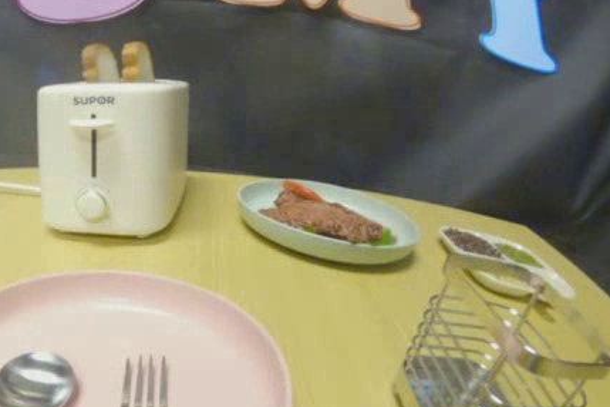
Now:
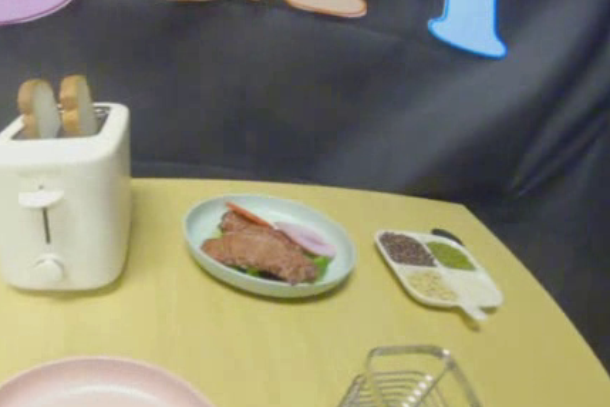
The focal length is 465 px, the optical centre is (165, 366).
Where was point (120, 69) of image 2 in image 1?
[185, 69]
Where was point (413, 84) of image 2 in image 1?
[469, 97]
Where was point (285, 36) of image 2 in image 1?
[344, 46]
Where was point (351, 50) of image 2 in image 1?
[409, 62]
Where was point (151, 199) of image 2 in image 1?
[206, 180]
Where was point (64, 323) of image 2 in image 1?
[101, 263]
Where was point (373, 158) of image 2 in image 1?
[434, 172]
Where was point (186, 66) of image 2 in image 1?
[251, 69]
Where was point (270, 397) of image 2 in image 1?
[328, 343]
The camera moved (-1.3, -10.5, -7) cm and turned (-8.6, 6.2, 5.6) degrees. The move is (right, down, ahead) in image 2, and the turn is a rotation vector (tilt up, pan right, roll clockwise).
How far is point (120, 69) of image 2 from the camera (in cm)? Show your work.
In image 1: (185, 69)
Lens distortion: too large to triangulate
Estimated depth: about 60.0 cm
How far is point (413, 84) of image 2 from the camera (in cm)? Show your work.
In image 1: (469, 97)
Lens distortion: too large to triangulate
Estimated depth: about 58.1 cm
